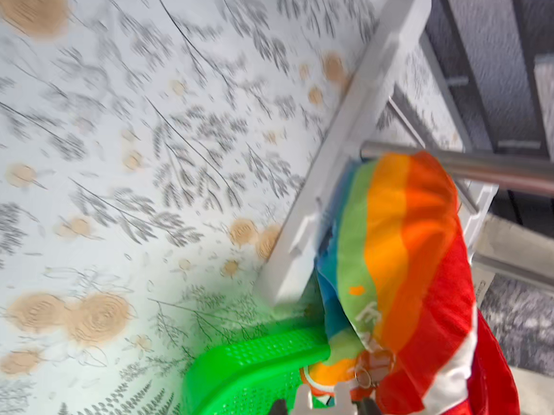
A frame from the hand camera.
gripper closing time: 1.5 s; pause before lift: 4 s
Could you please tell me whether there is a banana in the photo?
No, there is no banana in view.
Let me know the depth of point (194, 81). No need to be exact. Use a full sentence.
The estimated depth of point (194, 81) from the camera is 12 inches.
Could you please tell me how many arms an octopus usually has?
An octopus usually has eight arms.
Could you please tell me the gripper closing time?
1.5 s
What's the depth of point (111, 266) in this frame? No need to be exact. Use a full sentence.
The photo places point (111, 266) at a depth of 12 inches.
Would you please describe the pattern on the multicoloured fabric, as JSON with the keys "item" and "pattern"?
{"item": "multicoloured fabric", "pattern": "rainbow stripes"}
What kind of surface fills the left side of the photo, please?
It is a pale surface printed with plants and flowers.
